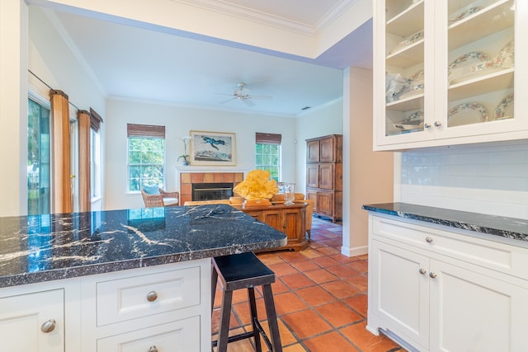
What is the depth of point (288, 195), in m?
3.58
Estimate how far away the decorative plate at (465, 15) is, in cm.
137.7
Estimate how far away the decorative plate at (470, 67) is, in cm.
141.6
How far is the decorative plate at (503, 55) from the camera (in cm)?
125.7
